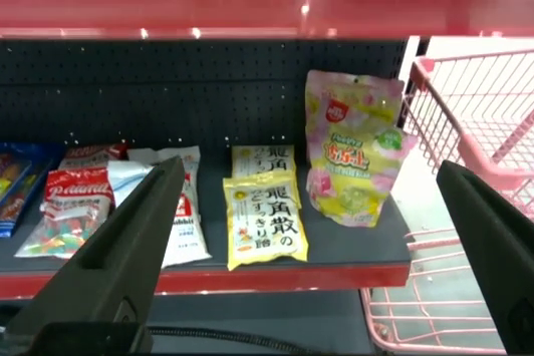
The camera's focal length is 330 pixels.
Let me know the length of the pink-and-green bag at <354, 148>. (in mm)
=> 257
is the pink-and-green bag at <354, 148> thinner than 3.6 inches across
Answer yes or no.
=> no
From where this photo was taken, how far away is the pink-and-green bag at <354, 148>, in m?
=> 0.497
